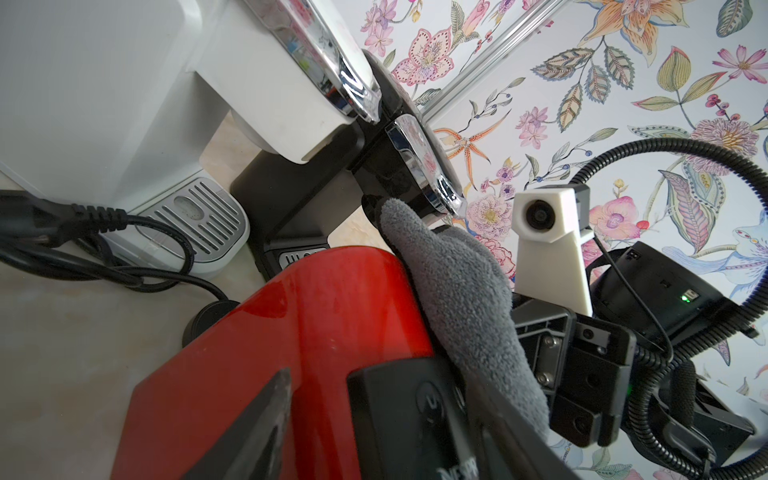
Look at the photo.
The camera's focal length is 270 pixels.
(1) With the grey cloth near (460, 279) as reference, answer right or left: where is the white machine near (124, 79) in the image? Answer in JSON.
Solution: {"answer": "left"}
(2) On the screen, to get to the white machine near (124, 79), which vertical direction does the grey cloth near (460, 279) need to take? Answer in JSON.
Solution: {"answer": "up"}
